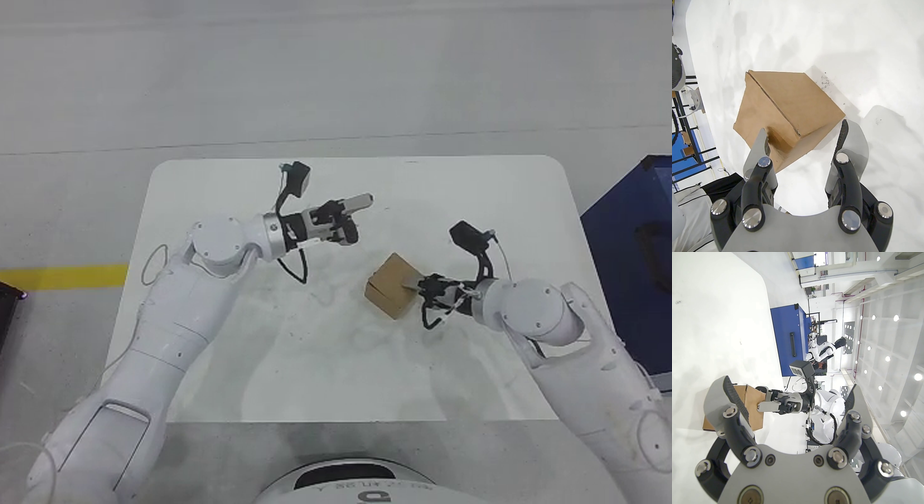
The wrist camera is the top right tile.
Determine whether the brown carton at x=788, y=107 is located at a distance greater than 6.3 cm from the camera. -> yes
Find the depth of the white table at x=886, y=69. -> Roughly 11.0 cm.
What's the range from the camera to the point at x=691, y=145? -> Its depth is about 128.0 cm.
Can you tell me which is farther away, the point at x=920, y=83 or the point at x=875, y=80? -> Farther: the point at x=875, y=80
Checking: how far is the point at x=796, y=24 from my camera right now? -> Looks like 16.2 cm.
